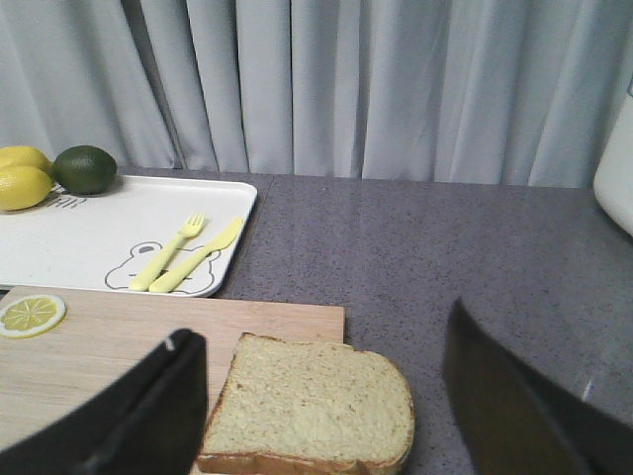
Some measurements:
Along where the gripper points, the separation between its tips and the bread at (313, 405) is 7.3 inches.
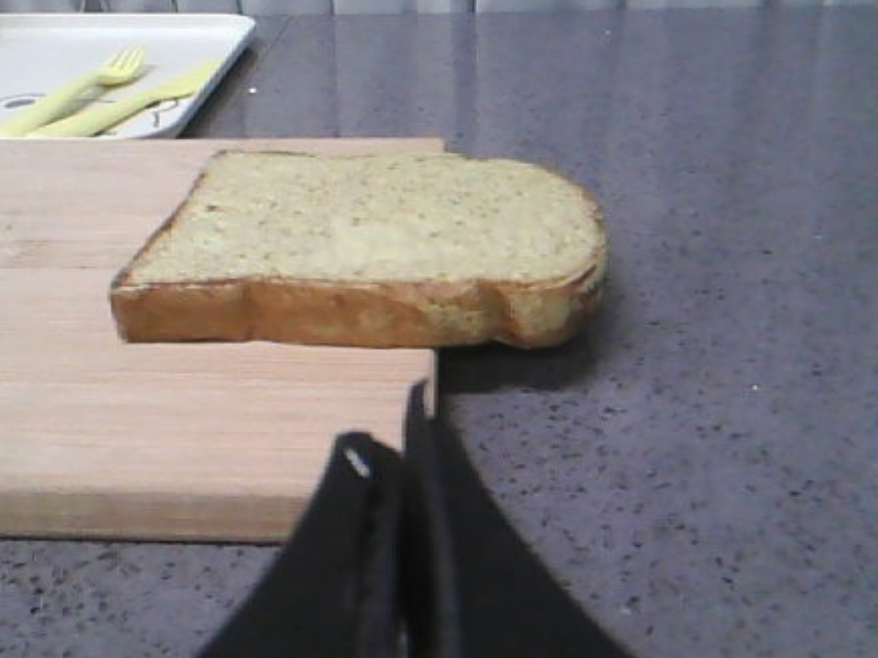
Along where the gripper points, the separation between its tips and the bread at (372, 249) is 7.0 inches.
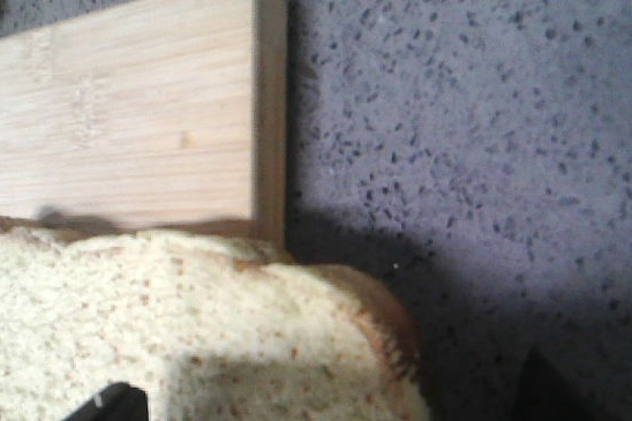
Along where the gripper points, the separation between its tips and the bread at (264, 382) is 0.3 inches.
